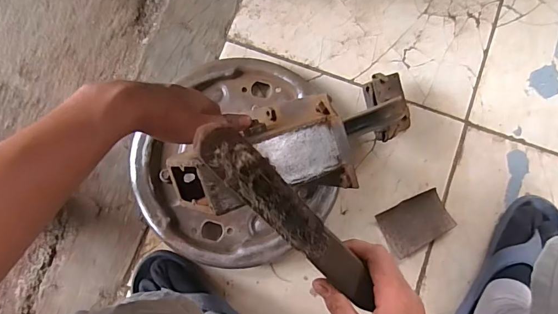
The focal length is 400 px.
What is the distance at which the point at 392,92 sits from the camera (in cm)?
57.4

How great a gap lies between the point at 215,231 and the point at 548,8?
0.64 m

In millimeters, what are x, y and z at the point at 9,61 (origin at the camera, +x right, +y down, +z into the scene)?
(-436, -155, 662)

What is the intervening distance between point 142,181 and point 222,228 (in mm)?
135

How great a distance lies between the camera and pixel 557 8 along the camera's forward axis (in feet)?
2.04

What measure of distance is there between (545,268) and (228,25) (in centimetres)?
54.9

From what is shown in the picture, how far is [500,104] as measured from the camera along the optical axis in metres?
0.61

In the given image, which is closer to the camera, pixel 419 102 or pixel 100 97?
pixel 100 97

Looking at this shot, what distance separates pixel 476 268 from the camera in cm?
58.9

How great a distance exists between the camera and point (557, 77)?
0.61 m

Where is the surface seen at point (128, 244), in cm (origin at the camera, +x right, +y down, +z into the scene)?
(-22.6, 13.1, 61.8)

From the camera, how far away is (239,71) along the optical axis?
607 millimetres

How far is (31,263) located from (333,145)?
1.688ft

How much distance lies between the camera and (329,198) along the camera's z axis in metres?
0.57

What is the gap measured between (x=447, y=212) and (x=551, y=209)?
5.84 inches

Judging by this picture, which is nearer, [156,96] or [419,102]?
[156,96]

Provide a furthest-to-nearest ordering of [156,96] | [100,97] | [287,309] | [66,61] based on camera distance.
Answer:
[66,61] > [287,309] > [156,96] > [100,97]

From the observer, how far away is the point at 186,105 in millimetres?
372

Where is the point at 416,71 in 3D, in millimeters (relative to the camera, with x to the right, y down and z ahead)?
(220, -137, 622)

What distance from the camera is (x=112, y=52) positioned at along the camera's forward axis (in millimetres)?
659

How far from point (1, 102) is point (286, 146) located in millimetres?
533

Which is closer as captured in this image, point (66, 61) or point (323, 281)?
point (323, 281)

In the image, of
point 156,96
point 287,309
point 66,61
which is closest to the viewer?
point 156,96
